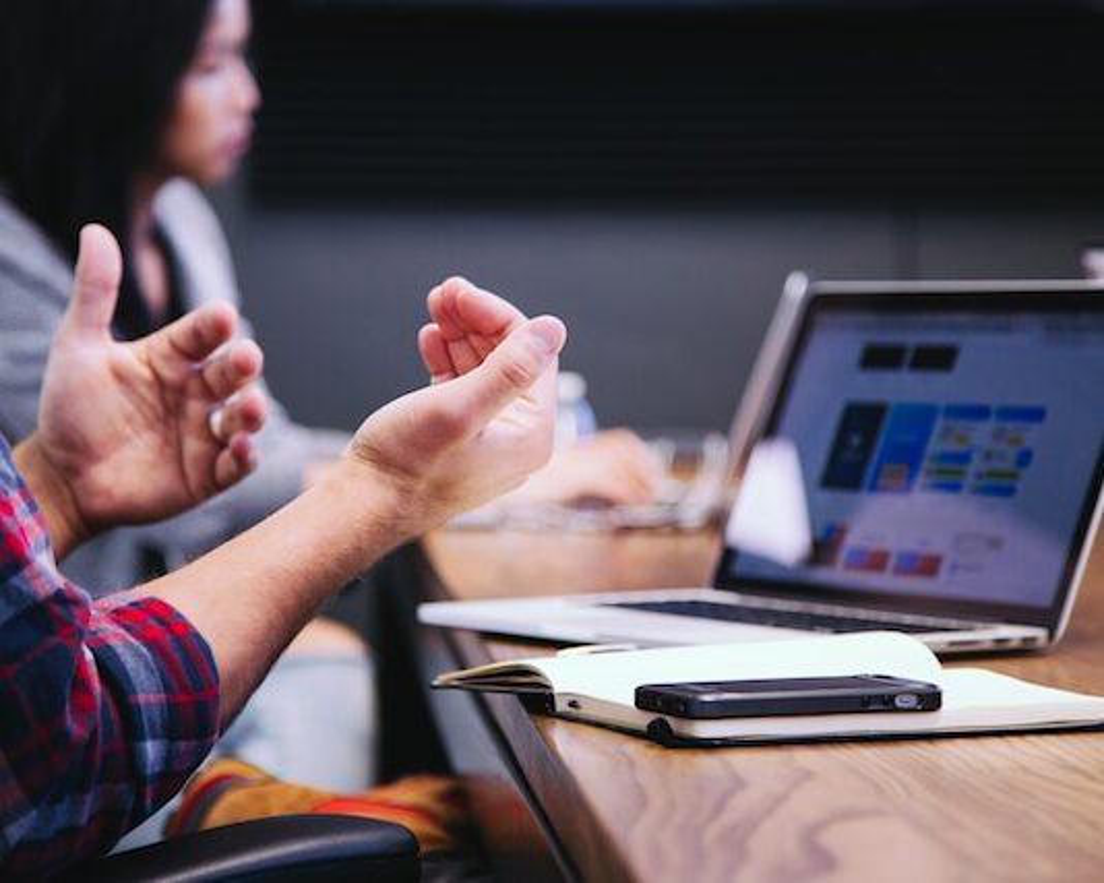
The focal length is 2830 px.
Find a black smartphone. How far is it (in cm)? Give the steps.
Location: (788, 697)
Endpoints: (637, 699), (941, 693)
Size in pixels = √((941 - 637)² + (699 - 693)²) = 304 px
Actual size ≈ 12.1 cm
Depth = focal length × actual size / size in pixels = 2830 × 12.1 / 304 = 112.6 cm
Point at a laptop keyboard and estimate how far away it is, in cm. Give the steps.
Location: (770, 615)
Endpoints: (612, 606), (943, 627)
Size in pixels = √((943 - 612)² + (627 - 606)²) = 332 px
Actual size ≈ 16.9 cm
Depth = focal length × actual size / size in pixels = 2830 × 16.9 / 332 = 144.1 cm
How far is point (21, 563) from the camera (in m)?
1.127
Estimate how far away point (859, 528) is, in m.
1.515
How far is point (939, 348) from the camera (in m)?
1.516
